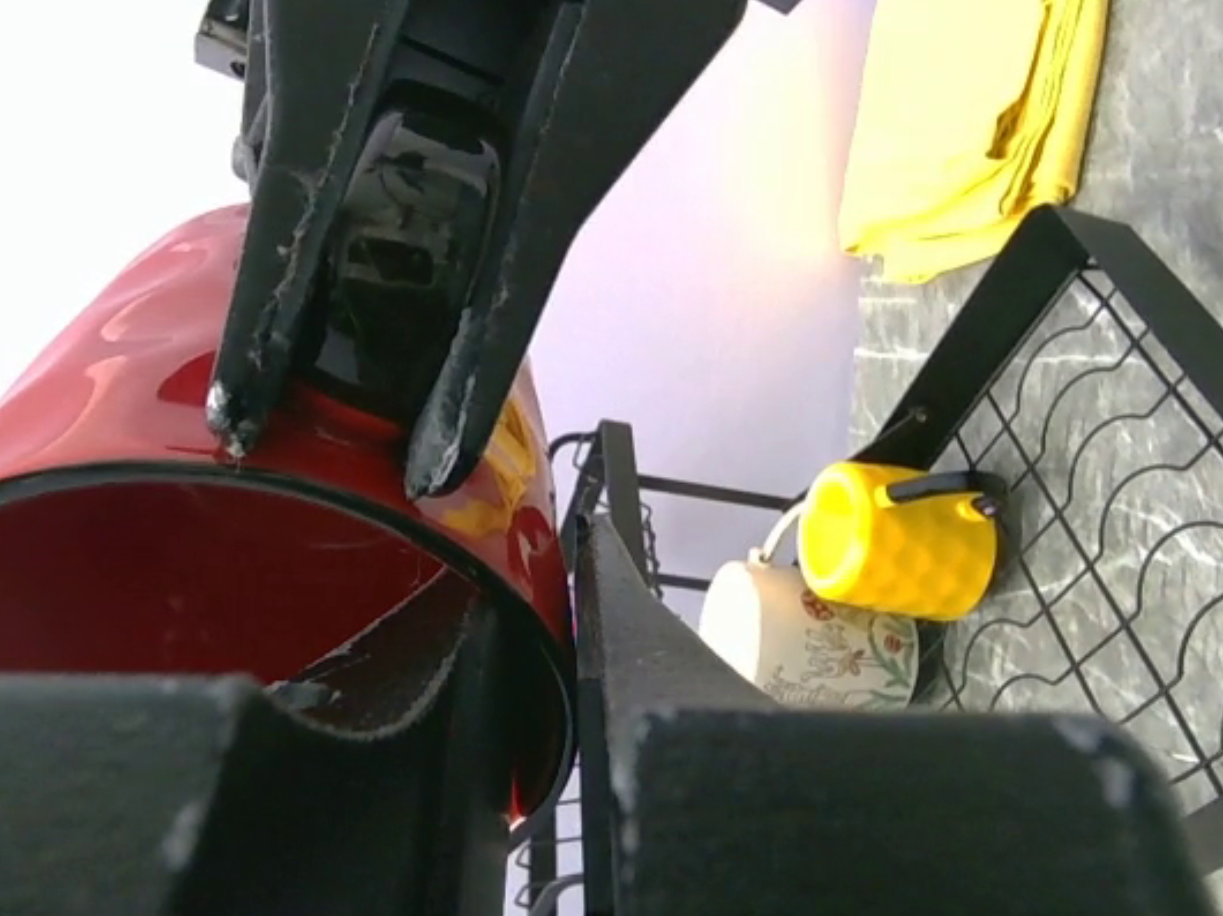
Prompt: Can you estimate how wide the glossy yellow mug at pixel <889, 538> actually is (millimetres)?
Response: 112 millimetres.

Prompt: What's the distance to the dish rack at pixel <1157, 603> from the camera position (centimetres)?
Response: 42.9 centimetres.

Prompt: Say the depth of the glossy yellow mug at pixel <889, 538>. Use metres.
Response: 0.500 metres.

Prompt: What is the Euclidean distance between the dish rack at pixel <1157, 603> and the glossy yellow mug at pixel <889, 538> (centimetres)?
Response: 13.0 centimetres.

